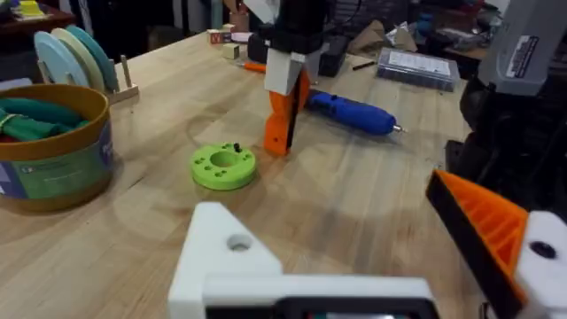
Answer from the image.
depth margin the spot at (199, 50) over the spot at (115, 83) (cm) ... 28.7
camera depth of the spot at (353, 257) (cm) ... 35.0
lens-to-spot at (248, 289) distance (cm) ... 10.0
